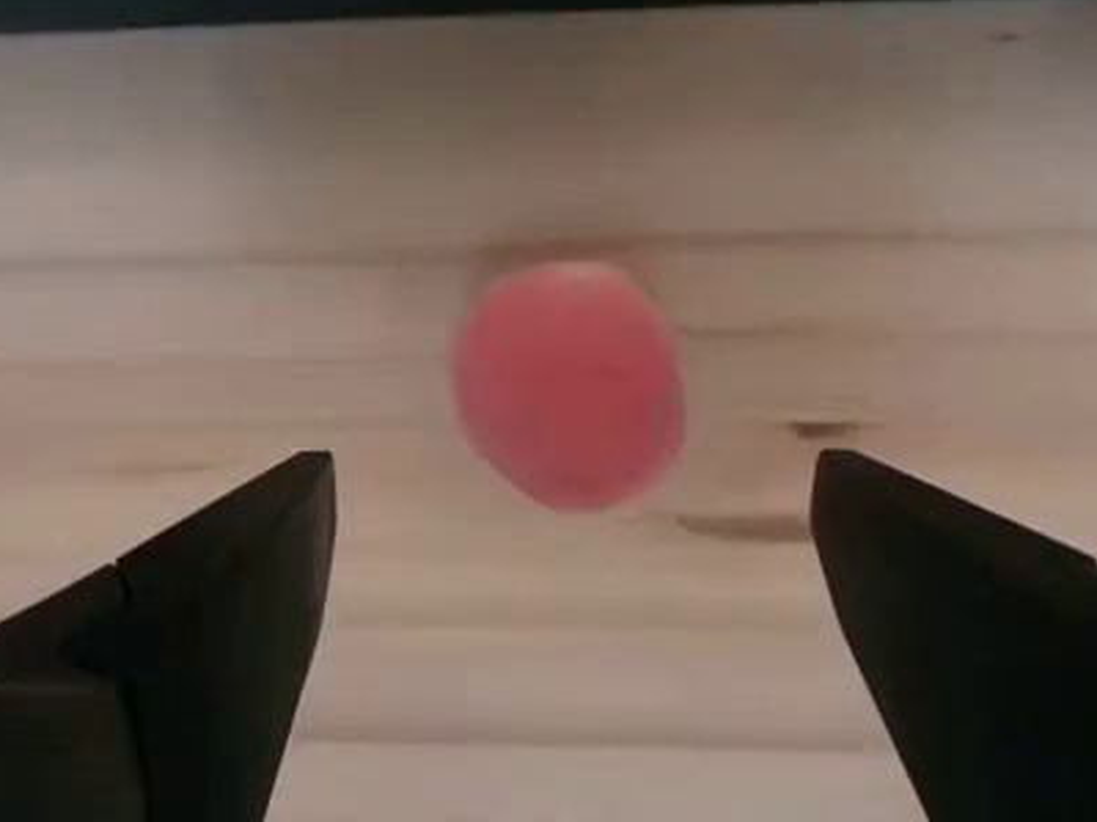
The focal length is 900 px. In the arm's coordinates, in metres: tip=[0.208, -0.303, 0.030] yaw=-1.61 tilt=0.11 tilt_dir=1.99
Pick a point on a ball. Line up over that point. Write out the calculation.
Ball: pixel (562, 356)
Where the gripper would land: (591, 430)
Error right in the picture ≈ -0.004 m
Error up in the picture ≈ 0.010 m
Picture right, in the arm's axes = (cos(yaw), sin(yaw)) = (cos(-1.61), sin(-1.61)) = (-0.039, -0.999)
Picture up, in the arm's axes = (-sin(yaw), cos(yaw)) = (0.999, -0.039)
Move = error right * picture right + error up * picture up = -0.004 * (-0.039, -0.999) + 0.010 * (0.999, -0.039) = (0.010, 0.004) m
Target = tip + move = (0.208, -0.303) + (0.010, 0.004) = (0.218, -0.299) m
Length of the move = sqrt(0.010^2 + 0.004^2) = 0.011 m
Lined up before the move (within 0.02 m)? 0.011 < 0.02, so yes
